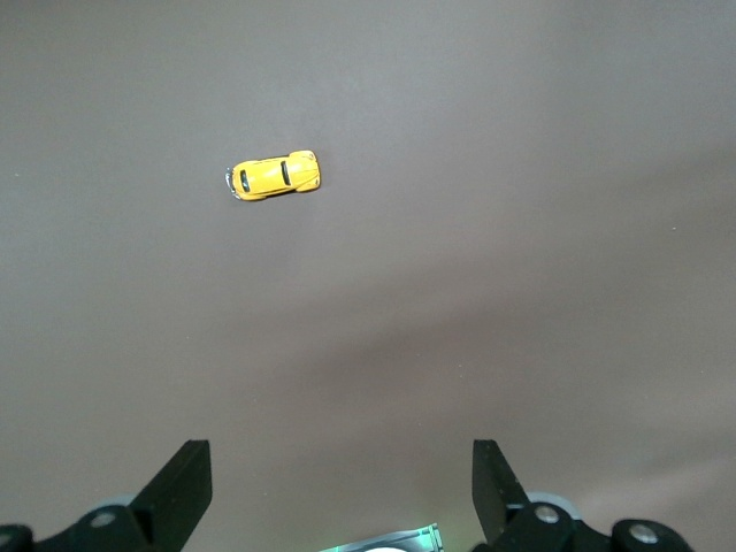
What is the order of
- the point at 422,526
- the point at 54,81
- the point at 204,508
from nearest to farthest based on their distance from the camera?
the point at 204,508, the point at 54,81, the point at 422,526

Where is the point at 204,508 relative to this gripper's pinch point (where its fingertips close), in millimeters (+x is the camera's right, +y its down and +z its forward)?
(-45, 13, -18)

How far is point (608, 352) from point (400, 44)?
50.2cm

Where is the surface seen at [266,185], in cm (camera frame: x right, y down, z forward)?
(-12.6, -11.4, 53.4)

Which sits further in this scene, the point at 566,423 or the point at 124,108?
the point at 566,423

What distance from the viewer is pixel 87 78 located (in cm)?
52.6

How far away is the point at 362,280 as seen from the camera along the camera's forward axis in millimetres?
595

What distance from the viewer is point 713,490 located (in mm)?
692

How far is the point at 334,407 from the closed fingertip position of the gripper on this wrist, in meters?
0.48

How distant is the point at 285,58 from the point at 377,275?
11.41 inches

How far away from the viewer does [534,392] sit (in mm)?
641

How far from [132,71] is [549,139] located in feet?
1.70

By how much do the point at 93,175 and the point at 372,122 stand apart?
352 millimetres

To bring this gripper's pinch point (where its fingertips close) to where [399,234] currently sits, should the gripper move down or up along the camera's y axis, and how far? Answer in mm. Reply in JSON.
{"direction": "up", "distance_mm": 124}

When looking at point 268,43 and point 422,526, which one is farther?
point 422,526

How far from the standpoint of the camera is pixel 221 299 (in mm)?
592

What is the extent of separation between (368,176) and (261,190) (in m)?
0.13

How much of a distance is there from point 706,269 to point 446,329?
1.217 ft

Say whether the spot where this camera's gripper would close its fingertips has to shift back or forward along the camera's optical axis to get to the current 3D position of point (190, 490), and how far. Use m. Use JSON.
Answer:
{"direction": "back", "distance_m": 0.030}

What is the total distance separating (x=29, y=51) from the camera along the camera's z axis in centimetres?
51.7

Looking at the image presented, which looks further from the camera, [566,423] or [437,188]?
[566,423]

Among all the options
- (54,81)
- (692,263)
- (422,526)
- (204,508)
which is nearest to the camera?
(204,508)

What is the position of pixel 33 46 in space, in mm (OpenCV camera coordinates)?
(-393, -273, 516)

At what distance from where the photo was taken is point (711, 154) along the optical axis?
579 millimetres

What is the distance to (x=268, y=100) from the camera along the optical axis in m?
0.54

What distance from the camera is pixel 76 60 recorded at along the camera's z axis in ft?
1.71

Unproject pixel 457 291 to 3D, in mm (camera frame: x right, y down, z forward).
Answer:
(116, 14, 604)
